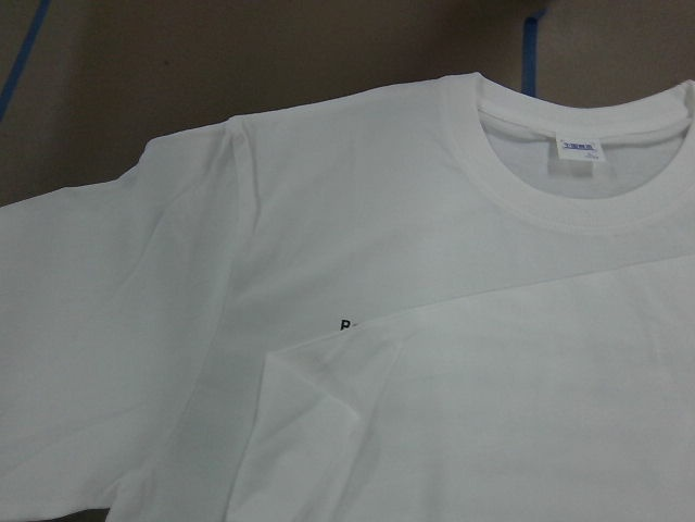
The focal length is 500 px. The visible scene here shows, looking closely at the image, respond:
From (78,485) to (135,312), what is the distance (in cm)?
10.3

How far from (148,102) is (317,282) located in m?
0.20

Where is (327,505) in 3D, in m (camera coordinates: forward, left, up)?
(0.272, 0.012, -0.133)

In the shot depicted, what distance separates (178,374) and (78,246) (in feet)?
0.39

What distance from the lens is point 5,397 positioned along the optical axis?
12.11 inches

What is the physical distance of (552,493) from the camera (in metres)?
0.27

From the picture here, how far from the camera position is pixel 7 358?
0.32 metres

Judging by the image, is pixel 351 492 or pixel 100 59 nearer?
pixel 351 492

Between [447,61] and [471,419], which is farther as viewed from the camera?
[447,61]

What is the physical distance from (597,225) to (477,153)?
9.2 centimetres

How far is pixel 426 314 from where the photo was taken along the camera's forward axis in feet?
1.02

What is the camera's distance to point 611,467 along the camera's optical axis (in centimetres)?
27.6

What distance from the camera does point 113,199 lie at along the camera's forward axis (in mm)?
352

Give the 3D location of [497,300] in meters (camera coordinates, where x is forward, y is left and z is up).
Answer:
(0.312, -0.093, -0.026)

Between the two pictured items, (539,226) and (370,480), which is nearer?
(370,480)

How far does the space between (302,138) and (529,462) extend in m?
0.25

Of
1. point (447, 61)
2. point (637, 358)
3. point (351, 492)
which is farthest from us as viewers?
point (447, 61)

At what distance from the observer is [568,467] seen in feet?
0.91

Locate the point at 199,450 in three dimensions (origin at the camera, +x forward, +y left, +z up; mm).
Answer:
(285, 85, -109)

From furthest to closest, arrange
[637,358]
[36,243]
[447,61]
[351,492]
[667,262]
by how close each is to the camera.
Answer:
[447,61] > [36,243] > [667,262] > [637,358] > [351,492]

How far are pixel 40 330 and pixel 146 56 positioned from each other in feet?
0.73

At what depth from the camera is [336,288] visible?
0.32 meters

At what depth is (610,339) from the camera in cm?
30.1
